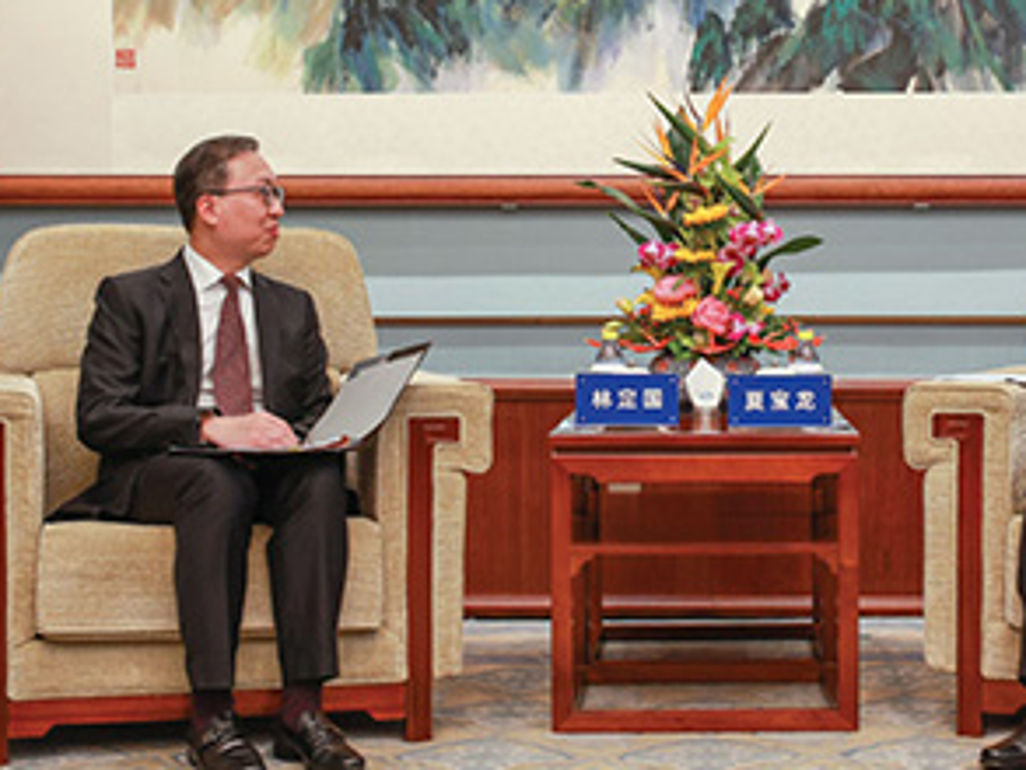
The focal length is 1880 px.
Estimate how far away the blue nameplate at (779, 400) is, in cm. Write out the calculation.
Endpoints: (725, 398), (833, 398)
True size ~ 19.7 cm
Size in the image = 833 - 725 = 108 px
Distance from the camera = focal length * true size / size in the image = 1880 * 19.7 / 108 = 342.9 cm
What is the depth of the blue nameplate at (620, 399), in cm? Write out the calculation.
Endpoints: (574, 399), (680, 399)
True size ~ 19.5 cm
Size in the image = 680 - 574 = 106 px
Distance from the camera = focal length * true size / size in the image = 1880 * 19.5 / 106 = 345.8 cm
